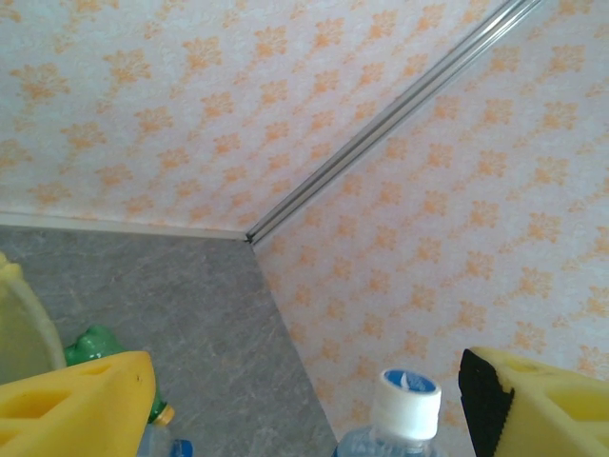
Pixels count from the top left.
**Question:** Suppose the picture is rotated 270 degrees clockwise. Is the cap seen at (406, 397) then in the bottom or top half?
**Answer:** top

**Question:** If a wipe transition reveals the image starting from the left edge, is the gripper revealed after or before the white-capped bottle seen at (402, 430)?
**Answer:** before

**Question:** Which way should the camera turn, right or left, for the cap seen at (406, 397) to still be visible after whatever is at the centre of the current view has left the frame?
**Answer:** right

